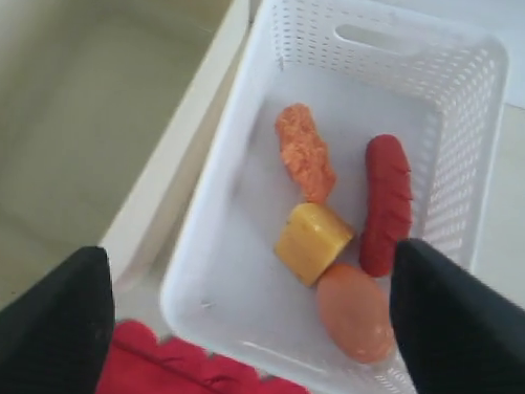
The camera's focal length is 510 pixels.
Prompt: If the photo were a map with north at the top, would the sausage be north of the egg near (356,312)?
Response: yes

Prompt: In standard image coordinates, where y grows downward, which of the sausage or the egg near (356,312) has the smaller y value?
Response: the sausage

